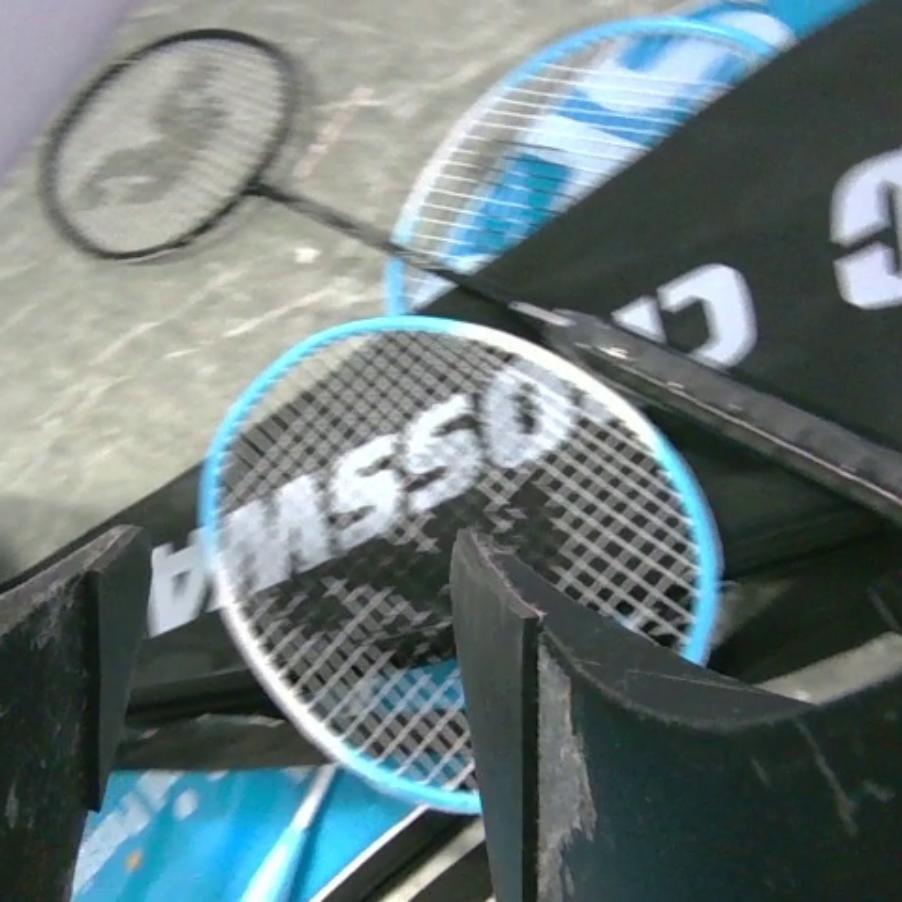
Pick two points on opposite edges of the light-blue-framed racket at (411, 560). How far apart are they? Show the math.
True size: about 20.6 cm
Edges: (250, 669), (638, 410)
Size in pixels = sqrt((638 - 250)^2 + (669 - 410)^2) = 467 px
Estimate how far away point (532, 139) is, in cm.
45.2
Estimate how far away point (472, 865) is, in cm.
34.2
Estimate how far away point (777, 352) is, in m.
0.347
